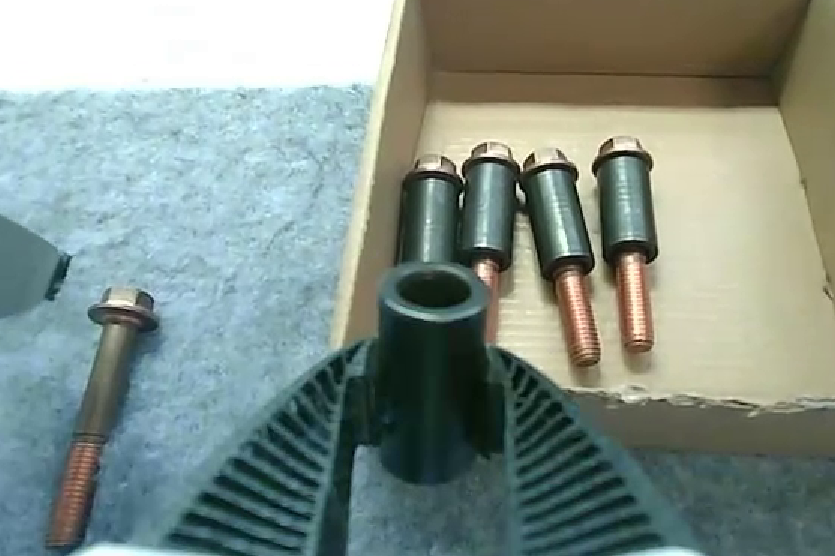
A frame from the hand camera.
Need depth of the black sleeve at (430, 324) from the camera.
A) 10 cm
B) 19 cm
A
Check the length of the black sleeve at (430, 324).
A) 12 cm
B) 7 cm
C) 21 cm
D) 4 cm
D
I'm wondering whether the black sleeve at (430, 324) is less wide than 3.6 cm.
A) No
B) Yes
B
